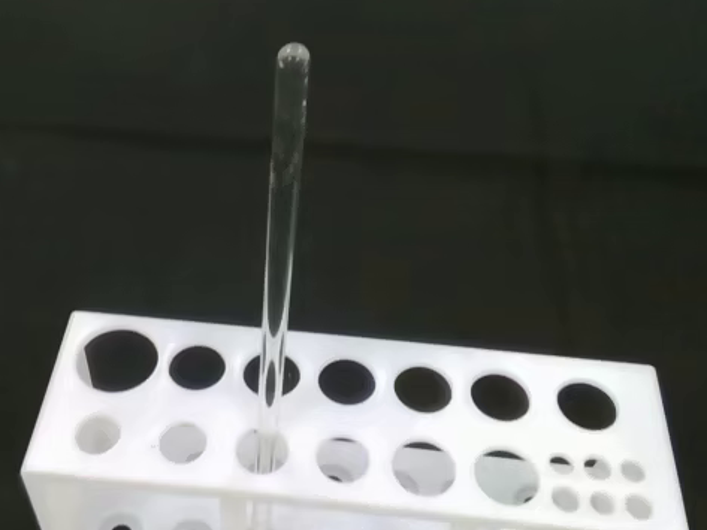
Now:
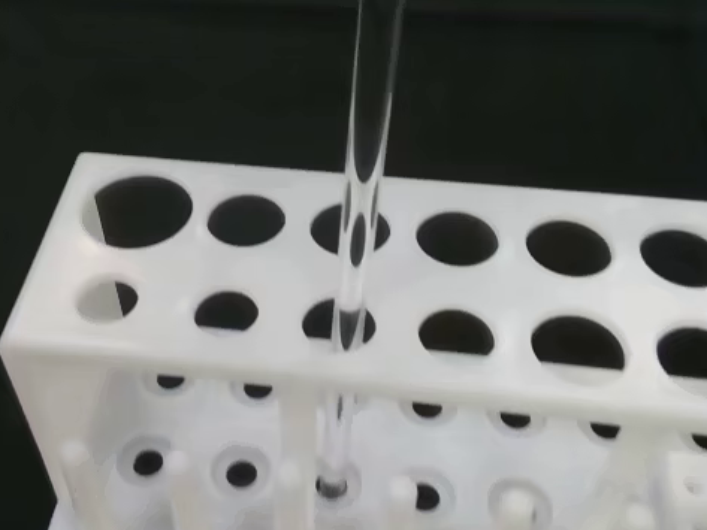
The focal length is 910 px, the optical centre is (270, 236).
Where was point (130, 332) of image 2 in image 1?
[114, 460]
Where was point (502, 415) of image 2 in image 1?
hidden
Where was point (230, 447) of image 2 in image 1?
[184, 521]
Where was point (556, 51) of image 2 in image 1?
[443, 176]
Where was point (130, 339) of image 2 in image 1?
[114, 467]
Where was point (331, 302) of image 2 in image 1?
[255, 431]
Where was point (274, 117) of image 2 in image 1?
[217, 234]
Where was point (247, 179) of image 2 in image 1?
[198, 333]
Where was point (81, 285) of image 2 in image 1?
[77, 424]
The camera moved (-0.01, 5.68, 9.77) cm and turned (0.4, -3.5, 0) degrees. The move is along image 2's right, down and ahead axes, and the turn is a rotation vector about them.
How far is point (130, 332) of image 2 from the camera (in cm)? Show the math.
In image 1: (114, 460)
Lens distortion: small
Without the rotation = (114, 460) rotated by (-0.4, 3.5, 0) degrees = (170, 465)
Parallax in y = 465 - 332 = 133 px
Pixels from centre = 465 - 236 = 229 px
Depth = (focal length * move down - pixels from centre * move ahead) / parallax = (910 * 5.68 - 229 * 9.77) / 133 = (5168.8 - 2237.33) / 133 = 2931.47 / 133 = 22.0 cm
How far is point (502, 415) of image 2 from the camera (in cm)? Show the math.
In image 1: hidden, so can't triangulate
Estimated depth ≈ 30.4 cm
